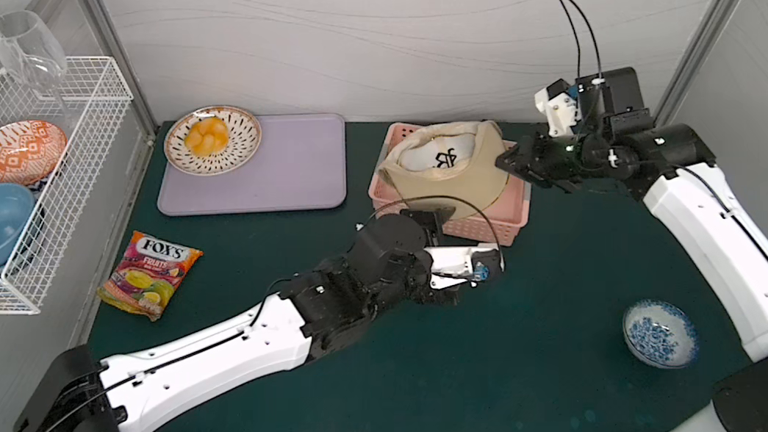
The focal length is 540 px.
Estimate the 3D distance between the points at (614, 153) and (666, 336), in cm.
50.3
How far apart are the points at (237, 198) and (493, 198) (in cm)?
56.7
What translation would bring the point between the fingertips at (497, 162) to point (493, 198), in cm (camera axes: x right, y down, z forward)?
-1.2, 5.2, -2.7
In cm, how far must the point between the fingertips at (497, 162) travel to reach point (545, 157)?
10.9
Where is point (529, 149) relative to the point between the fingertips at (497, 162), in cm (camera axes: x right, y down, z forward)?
1.7, -1.4, -10.8
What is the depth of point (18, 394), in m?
0.81
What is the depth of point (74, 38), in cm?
99.0
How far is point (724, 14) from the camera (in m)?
1.02
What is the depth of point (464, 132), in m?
0.92
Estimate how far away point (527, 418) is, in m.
0.83
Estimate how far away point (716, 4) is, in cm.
102.7
